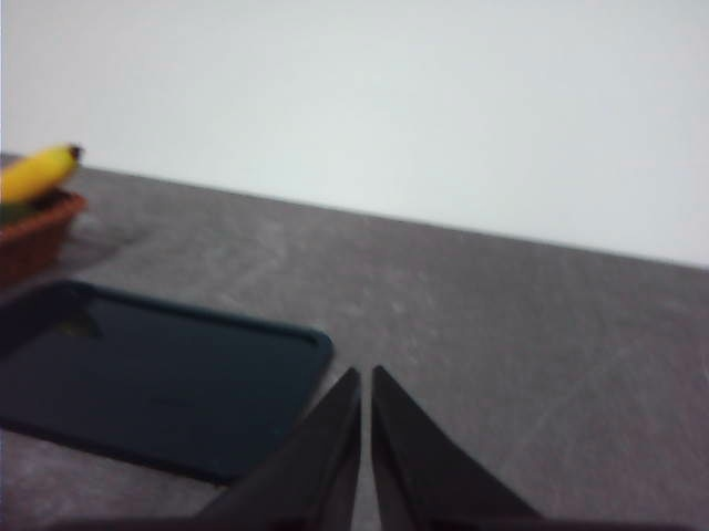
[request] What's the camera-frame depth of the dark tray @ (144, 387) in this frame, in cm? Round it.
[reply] The camera is separated from the dark tray @ (144, 387) by 35 centimetres.
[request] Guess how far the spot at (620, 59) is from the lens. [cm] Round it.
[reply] The spot at (620, 59) sits 60 centimetres from the camera.
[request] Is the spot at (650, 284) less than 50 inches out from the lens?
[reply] Yes
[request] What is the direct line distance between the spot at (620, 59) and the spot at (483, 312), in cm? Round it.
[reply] Measured point to point, the spot at (620, 59) and the spot at (483, 312) are 37 centimetres apart.
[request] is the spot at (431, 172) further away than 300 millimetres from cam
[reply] Yes
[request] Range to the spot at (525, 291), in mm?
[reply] Measured from the camera, the spot at (525, 291) is 557 millimetres away.
